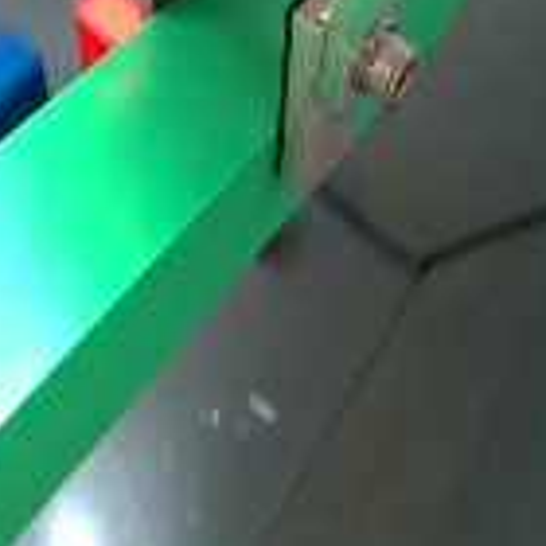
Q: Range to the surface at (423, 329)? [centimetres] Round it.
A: 37
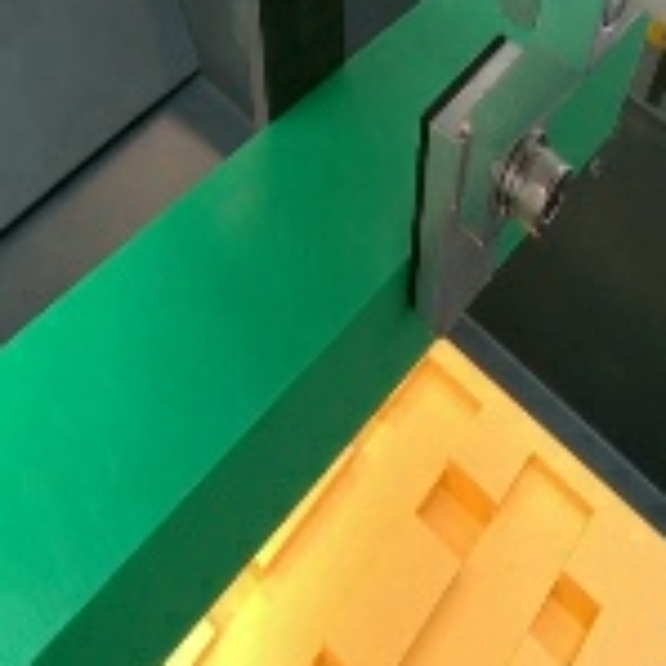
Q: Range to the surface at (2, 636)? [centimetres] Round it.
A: 9
